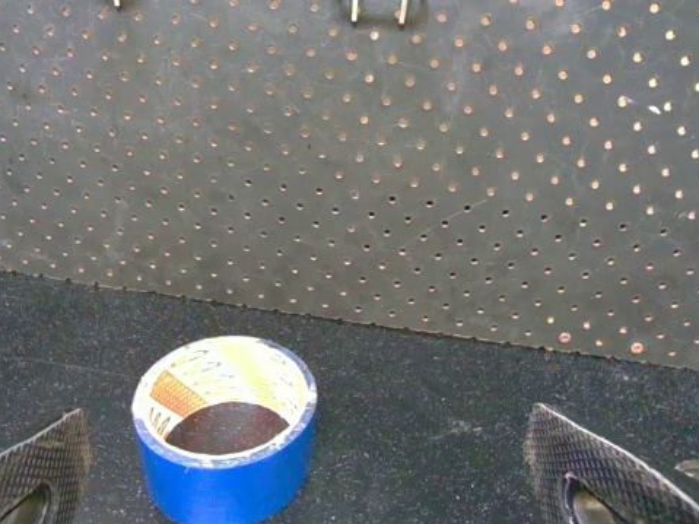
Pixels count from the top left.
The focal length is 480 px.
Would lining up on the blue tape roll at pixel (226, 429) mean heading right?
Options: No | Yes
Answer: No
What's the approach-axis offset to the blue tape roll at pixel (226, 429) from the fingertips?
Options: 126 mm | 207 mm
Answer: 126 mm
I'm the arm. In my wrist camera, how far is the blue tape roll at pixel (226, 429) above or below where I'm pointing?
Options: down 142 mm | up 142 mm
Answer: down 142 mm
